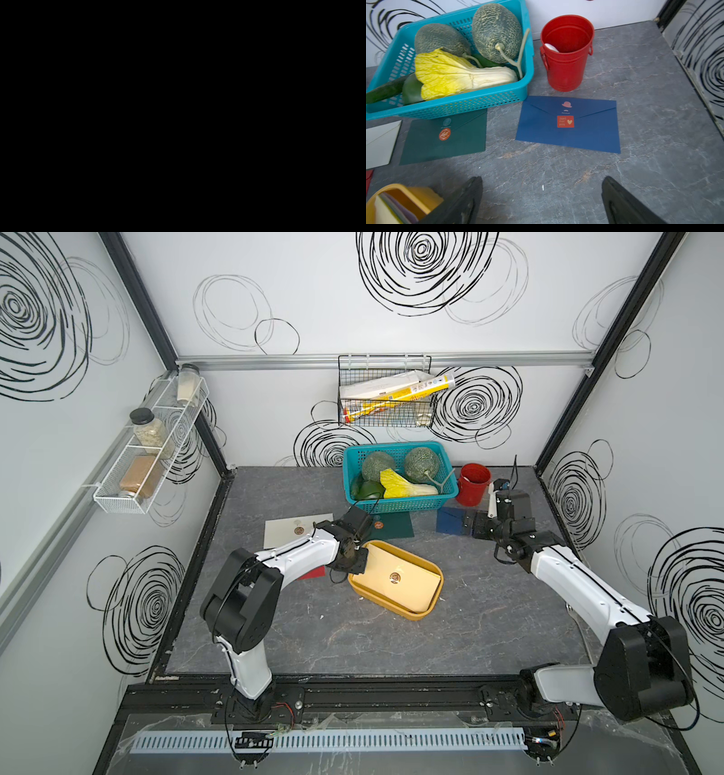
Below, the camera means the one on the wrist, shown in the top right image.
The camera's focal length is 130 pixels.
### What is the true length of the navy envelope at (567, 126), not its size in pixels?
219 millimetres

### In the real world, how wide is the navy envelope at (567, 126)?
108 millimetres

